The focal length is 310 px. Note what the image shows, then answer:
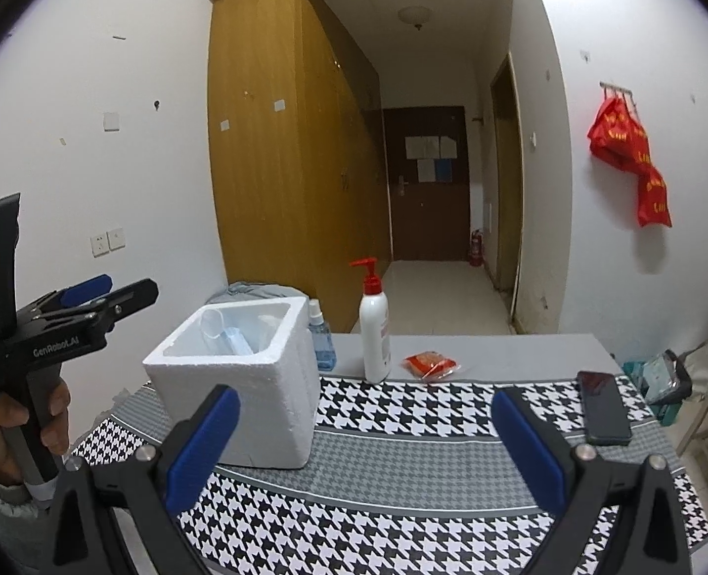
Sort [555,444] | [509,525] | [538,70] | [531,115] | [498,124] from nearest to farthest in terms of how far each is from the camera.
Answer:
[555,444]
[509,525]
[538,70]
[531,115]
[498,124]

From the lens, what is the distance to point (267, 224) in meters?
1.579

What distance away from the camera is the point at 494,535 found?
7.86 inches

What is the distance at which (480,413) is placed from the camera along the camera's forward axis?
0.378m

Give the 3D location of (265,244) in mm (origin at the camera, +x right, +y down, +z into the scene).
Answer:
(-489, -240, 1625)

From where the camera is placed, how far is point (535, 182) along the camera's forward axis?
1.503 meters

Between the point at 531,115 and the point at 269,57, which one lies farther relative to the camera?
the point at 531,115

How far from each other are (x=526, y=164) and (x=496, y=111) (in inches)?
39.20

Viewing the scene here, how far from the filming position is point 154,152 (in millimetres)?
1122

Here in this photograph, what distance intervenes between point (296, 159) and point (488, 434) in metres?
1.444

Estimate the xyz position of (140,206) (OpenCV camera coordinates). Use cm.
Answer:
(-97.6, -37.8, 110.0)

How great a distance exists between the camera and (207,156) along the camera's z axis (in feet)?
4.949

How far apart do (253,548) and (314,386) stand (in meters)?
0.247

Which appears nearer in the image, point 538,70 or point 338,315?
point 538,70

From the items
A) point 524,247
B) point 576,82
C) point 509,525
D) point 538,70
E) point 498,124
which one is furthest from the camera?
point 498,124

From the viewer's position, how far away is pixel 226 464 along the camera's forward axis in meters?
0.325

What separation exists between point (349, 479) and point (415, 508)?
0.282 ft

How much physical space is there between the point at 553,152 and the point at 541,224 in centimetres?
45.9

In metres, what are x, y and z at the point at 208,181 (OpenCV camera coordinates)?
(-0.847, -0.622, 1.549)

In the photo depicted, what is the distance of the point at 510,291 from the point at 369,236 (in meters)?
1.487

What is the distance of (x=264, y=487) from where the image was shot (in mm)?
294

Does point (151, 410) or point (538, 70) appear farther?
point (538, 70)

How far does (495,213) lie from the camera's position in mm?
2750
